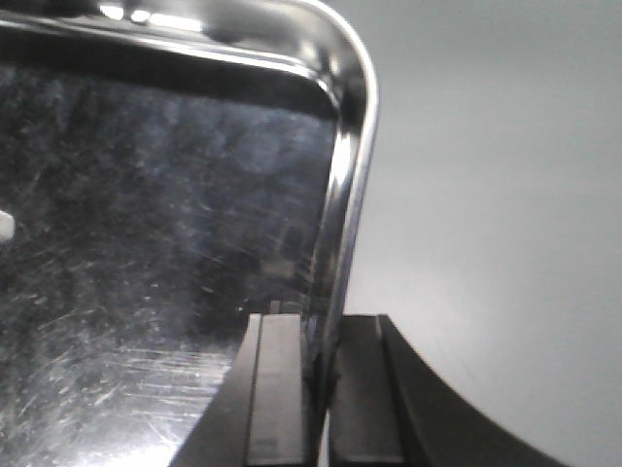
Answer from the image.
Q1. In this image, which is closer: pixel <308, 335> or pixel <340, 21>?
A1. pixel <308, 335>

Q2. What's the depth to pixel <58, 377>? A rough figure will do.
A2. around 15 centimeters

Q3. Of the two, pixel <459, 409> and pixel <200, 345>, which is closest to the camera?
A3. pixel <459, 409>

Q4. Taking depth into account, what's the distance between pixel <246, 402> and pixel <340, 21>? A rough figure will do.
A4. around 12 centimeters

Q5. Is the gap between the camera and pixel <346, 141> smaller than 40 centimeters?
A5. yes

